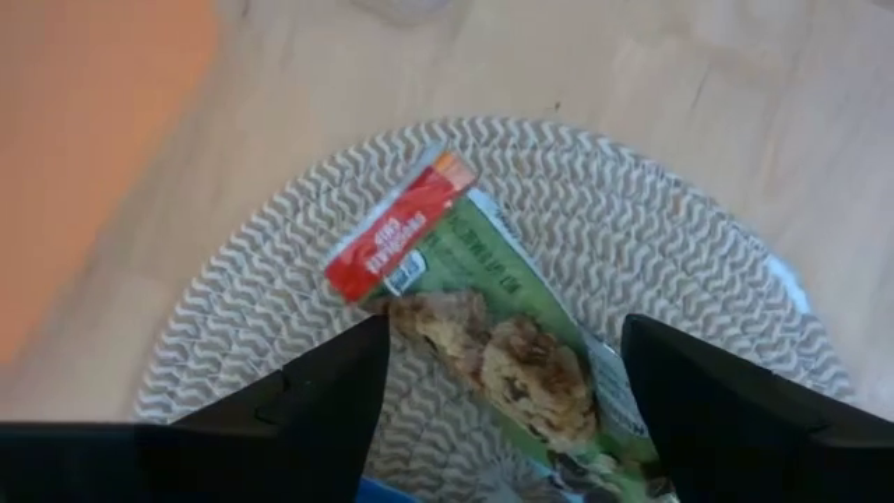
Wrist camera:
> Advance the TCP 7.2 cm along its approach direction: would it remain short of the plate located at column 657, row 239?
No
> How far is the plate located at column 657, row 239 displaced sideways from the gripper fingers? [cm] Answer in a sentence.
The sideways correction needed to align the end effector with the plate located at column 657, row 239 is 5.0 cm right.
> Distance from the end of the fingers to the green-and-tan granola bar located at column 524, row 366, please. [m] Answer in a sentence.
Measured at the fingertips, my distance to the green-and-tan granola bar located at column 524, row 366 is 0.011 m.
